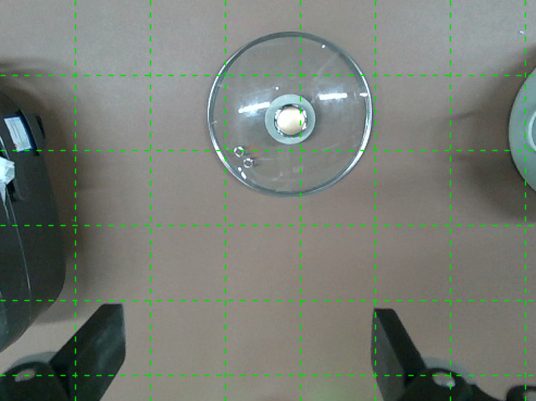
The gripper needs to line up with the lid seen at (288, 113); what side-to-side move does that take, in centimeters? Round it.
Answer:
For the lid seen at (288, 113): 3 centimetres to the right.
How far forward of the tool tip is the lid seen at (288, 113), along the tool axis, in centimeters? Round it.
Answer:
That'd be 43 centimetres.
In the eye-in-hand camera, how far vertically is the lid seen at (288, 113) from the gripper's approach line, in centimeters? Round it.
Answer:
Moving 11 centimetres up aligns it.
